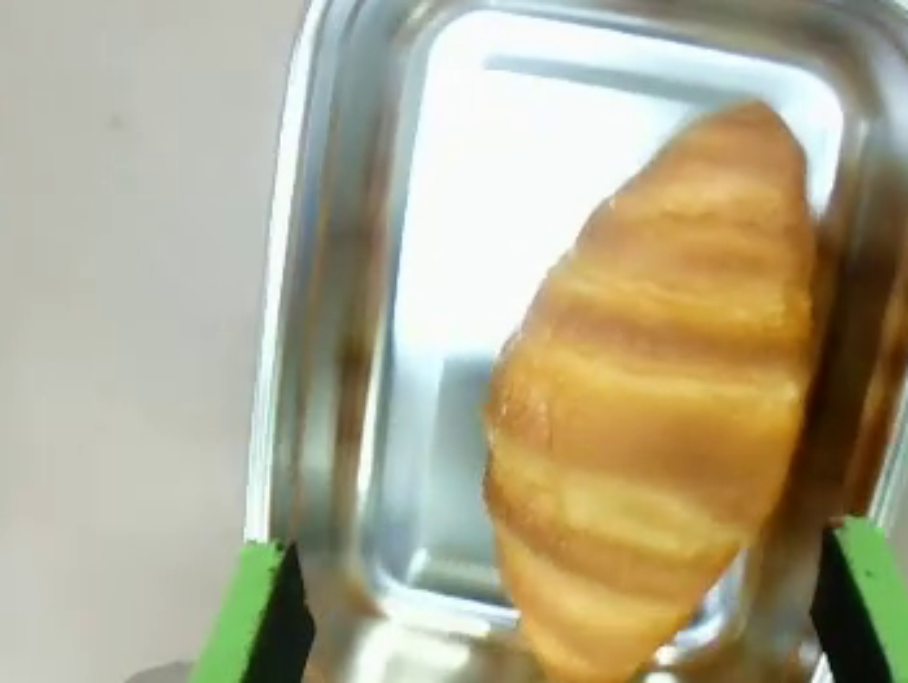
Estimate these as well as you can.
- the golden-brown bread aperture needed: 6.6 centimeters
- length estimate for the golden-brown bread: 12.7 centimeters
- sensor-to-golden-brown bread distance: 18.5 centimeters
